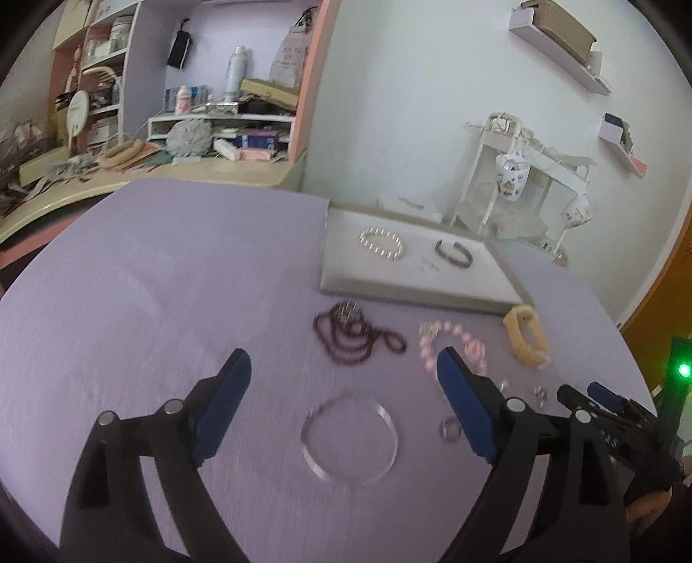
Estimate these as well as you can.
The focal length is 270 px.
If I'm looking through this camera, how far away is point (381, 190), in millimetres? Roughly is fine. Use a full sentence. Relative to the camera, point (381, 190) sits at a depth of 931 millimetres.
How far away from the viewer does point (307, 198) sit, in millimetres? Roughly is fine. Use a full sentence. The distance from the camera to point (307, 198) is 449 millimetres.
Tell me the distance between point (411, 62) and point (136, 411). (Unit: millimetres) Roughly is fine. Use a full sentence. The distance separating point (411, 62) and point (136, 411) is roughly 1015 millimetres.
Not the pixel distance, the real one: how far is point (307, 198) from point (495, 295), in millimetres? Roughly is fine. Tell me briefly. Straight-line distance, point (307, 198) to point (495, 295): 347 millimetres.
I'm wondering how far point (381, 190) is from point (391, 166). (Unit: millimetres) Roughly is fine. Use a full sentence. Measured point to point, point (391, 166) and point (381, 190) are 100 millimetres apart.
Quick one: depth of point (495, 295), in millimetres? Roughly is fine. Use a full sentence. From the lens, point (495, 295) is about 342 millimetres away.
